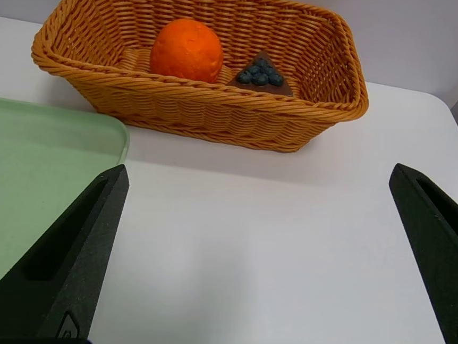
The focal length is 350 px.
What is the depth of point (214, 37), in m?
0.35
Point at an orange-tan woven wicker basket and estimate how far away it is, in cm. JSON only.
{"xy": [94, 40], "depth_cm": 37.2}
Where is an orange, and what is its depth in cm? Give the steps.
Location: (186, 56)
Endpoints: (154, 43), (222, 54)
Span in the image = √((222 − 154)² + (54 − 43)²) = 69 px
True span ≈ 6.9 cm
Depth = focal length × true span ÷ span in the image = 350 × 6.9 ÷ 69 = 35.0 cm
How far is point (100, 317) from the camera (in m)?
0.25
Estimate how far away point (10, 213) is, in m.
0.28
